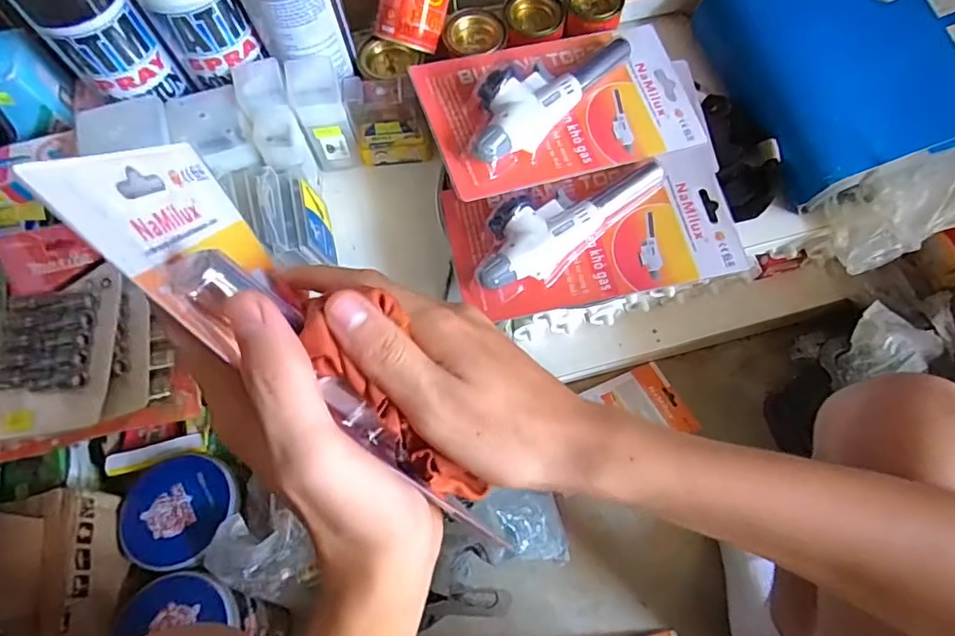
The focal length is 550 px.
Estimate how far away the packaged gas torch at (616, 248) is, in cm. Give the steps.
Opposite edges: (452, 262), (729, 210)
True size ≈ 21.7 cm
Apparent size = √((729 − 452)² + (262 − 210)²) = 282 px
Depth = focal length × true size ÷ apparent size = 550 × 21.7 ÷ 282 = 42.3 cm
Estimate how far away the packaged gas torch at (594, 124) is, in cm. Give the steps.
Opposite edges: (433, 139), (681, 79)
True size ≈ 20.0 cm
Apparent size = √((681 − 433)² + (139 − 79)²) = 255 px
Depth = focal length × true size ÷ apparent size = 550 × 20.0 ÷ 255 = 43.1 cm
